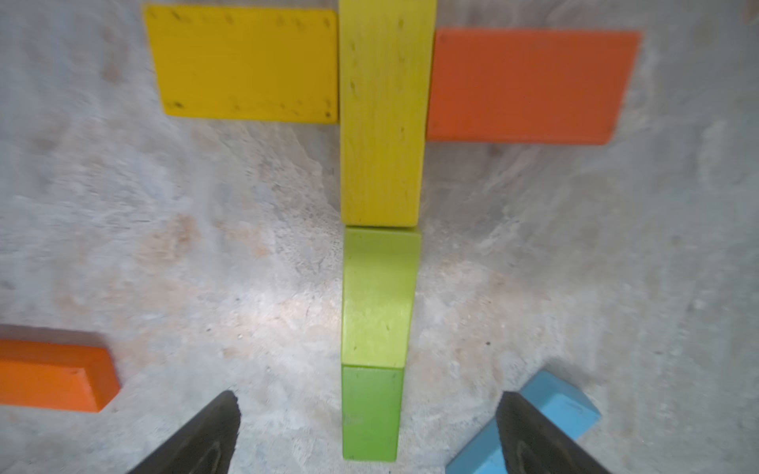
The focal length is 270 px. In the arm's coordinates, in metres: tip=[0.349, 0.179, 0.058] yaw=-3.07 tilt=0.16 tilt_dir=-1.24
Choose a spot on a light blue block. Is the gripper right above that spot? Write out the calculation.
Light blue block: pixel (559, 400)
Going straight down, the gripper lands at: (372, 352)
Gap right in the picture ≈ 0.090 m
Gap up in the picture ≈ -0.023 m
Picture right, in the arm's axes = (cos(yaw), sin(yaw)) = (cos(-3.07), sin(-3.07)) = (-0.997, -0.072)
Picture up, in the arm's axes = (-sin(yaw), cos(yaw)) = (0.072, -0.997)
Move = gap right * picture right + gap up * picture up = 0.090 * (-0.997, -0.072) + (-0.023) * (0.072, -0.997) = (-0.091, 0.016) m
Goal = tip + move = (0.349, 0.179) + (-0.091, 0.016) = (0.258, 0.195) m
Length of the move = sqrt((-0.091)^2 + 0.016^2) = 0.092 m
Lined up (within 0.02 m)? 0.092 >= 0.02, so no
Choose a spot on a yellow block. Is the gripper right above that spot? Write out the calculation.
Yellow block: pixel (243, 63)
Going straight down, the gripper lands at: (372, 352)
Gap right in the picture ≈ -0.044 m
Gap up in the picture ≈ 0.104 m
Picture right, in the arm's axes = (cos(yaw), sin(yaw)) = (cos(-3.07), sin(-3.07)) = (-0.997, -0.072)
Picture up, in the arm's axes = (-sin(yaw), cos(yaw)) = (0.072, -0.997)
Move = gap right * picture right + gap up * picture up = -0.044 * (-0.997, -0.072) + 0.104 * (0.072, -0.997) = (0.051, -0.101) m
Goal = tip + move = (0.349, 0.179) + (0.051, -0.101) = (0.400, 0.078) m
Length of the move = sqrt(0.051^2 + (-0.101)^2) = 0.113 m
Lined up (within 0.02 m)? 0.113 >= 0.02, so no
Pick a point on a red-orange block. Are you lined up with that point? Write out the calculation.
Red-orange block: pixel (525, 86)
Going straight down, the gripper lands at: (372, 352)
Gap right in the picture ≈ 0.047 m
Gap up in the picture ≈ 0.099 m
Picture right, in the arm's axes = (cos(yaw), sin(yaw)) = (cos(-3.07), sin(-3.07)) = (-0.997, -0.072)
Picture up, in the arm's axes = (-sin(yaw), cos(yaw)) = (0.072, -0.997)
Move = gap right * picture right + gap up * picture up = 0.047 * (-0.997, -0.072) + 0.099 * (0.072, -0.997) = (-0.040, -0.102) m
Goal = tip + move = (0.349, 0.179) + (-0.040, -0.102) = (0.309, 0.077) m
Length of the move = sqrt((-0.040)^2 + (-0.102)^2) = 0.110 m
Lined up (within 0.02 m)? 0.110 >= 0.02, so no
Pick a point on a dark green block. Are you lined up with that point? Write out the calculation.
Dark green block: pixel (372, 387)
Going straight down, the gripper lands at: (372, 352)
Gap right in the picture ≈ 0.001 m
Gap up in the picture ≈ -0.020 m
Picture right, in the arm's axes = (cos(yaw), sin(yaw)) = (cos(-3.07), sin(-3.07)) = (-0.997, -0.072)
Picture up, in the arm's axes = (-sin(yaw), cos(yaw)) = (0.072, -0.997)
Move = gap right * picture right + gap up * picture up = 0.001 * (-0.997, -0.072) + (-0.020) * (0.072, -0.997) = (-0.002, 0.020) m
Goal = tip + move = (0.349, 0.179) + (-0.002, 0.020) = (0.347, 0.199) m
Length of the move = sqrt((-0.002)^2 + 0.020^2) = 0.02010 m
Lined up (within 0.02 m)? 0.02010 >= 0.02, so no
